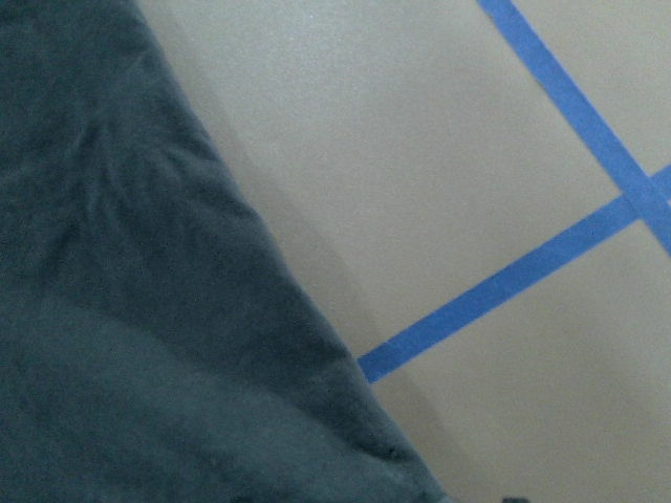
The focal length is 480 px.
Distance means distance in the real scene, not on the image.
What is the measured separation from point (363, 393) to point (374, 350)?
0.016 meters

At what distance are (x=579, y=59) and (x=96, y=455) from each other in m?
0.222

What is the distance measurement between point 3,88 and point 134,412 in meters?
0.149

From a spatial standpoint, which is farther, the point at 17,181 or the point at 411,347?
the point at 17,181

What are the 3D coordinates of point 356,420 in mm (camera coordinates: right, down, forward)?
(7, 56, 158)

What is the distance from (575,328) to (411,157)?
0.081m

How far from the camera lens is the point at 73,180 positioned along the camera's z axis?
0.193 metres

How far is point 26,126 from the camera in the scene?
202 mm

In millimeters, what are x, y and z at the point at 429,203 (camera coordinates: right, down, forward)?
(33, -17, 175)

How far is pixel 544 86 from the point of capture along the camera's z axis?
6.84 inches

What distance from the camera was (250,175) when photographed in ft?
0.612

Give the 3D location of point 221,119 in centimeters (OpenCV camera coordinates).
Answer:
(-4.5, -5.1, 19.1)

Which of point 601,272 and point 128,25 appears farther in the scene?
point 128,25

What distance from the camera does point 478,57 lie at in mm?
179

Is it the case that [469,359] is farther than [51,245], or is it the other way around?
[51,245]

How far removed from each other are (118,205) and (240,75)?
70 millimetres

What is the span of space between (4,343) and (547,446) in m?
0.198

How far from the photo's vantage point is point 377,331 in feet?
0.563

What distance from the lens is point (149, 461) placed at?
0.547 feet

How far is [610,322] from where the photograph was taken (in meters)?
0.160

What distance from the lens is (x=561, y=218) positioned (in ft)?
0.548
